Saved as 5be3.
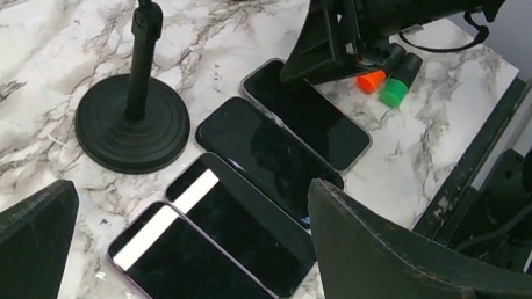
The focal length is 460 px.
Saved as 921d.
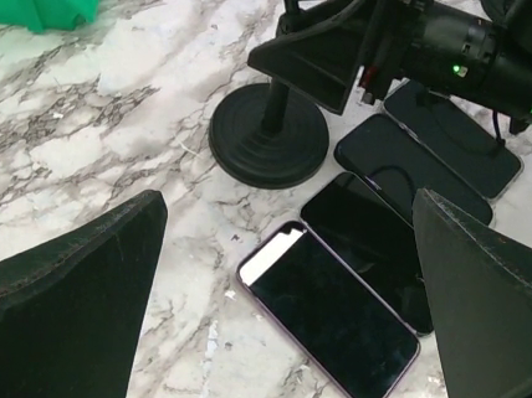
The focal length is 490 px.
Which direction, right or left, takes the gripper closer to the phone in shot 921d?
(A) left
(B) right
(B)
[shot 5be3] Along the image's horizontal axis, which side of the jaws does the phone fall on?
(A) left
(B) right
(A)
